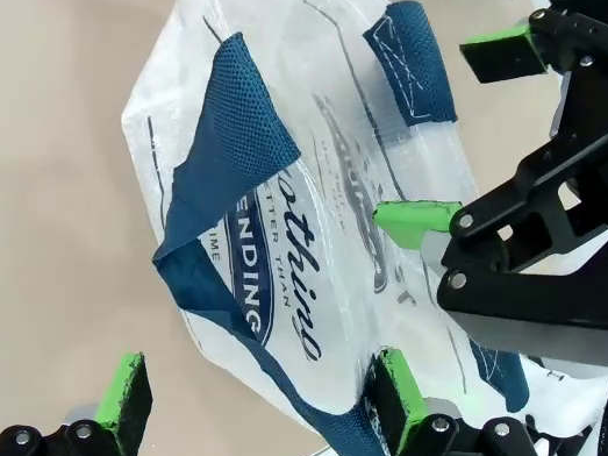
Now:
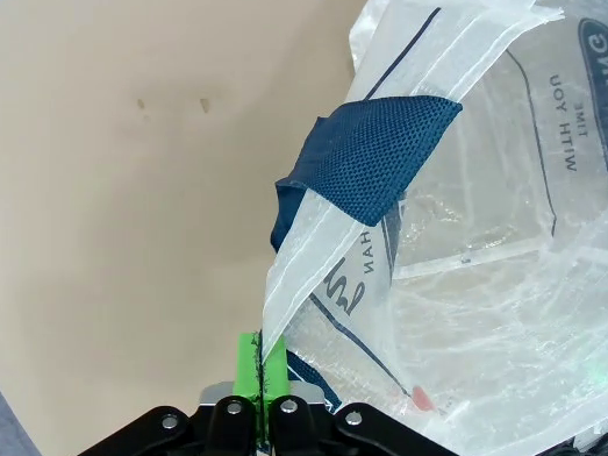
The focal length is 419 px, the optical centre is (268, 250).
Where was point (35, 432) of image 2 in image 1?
out of view
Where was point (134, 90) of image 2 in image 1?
out of view
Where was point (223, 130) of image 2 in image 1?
[1, 225]
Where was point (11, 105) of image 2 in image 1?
out of view
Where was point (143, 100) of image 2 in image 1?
out of view
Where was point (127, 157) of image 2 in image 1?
out of view
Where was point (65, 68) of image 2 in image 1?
out of view
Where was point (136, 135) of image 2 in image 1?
out of view
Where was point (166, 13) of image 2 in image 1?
out of view
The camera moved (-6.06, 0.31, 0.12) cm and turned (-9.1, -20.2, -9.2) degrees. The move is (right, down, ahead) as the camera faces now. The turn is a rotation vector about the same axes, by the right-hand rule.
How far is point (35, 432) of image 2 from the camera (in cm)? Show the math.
Same point in image 1: out of view, so can't triangulate
Depth by eye: about 47.0 cm
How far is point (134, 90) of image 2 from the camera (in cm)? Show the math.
Same point in image 1: out of view, so can't triangulate
Depth by eye: about 35.0 cm
